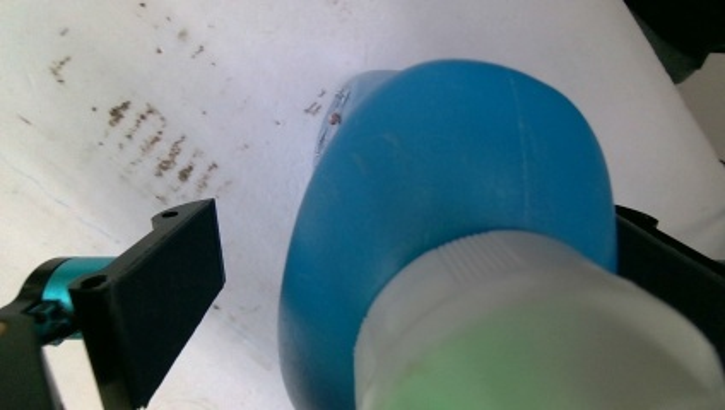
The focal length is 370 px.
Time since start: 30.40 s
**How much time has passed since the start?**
30.40 s

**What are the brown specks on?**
The brown specks are on the white surface.

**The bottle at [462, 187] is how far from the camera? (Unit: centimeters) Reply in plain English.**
Roughly 4.7 centimeters from the viewpoint.

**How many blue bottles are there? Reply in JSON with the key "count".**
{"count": 1}

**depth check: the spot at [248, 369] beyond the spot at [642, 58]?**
yes

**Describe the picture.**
A close view from above shows a blue container with a pale, greenish cap between black gripper jaws, over a white surface with brown specks.

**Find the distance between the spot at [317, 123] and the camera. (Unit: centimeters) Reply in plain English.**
20.9 centimeters from the camera.

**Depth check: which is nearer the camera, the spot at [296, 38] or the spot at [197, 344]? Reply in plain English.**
Going with the spot at [296, 38].

